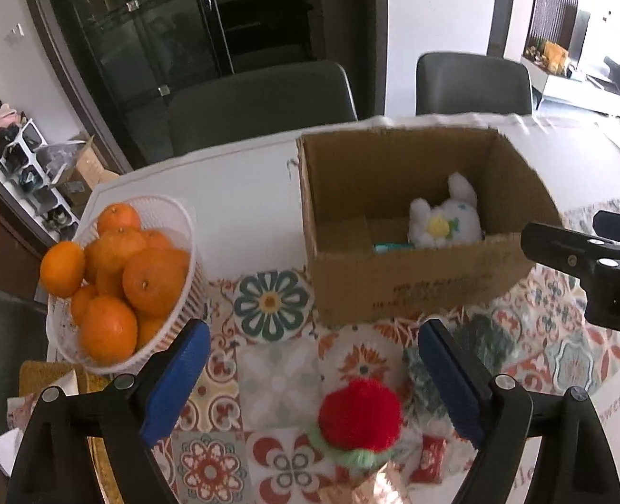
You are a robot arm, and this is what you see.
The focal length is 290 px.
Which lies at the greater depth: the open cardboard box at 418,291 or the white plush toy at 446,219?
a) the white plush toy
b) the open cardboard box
a)
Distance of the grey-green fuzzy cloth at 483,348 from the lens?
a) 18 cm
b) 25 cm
b)
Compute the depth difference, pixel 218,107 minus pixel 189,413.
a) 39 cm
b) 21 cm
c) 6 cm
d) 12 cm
b)
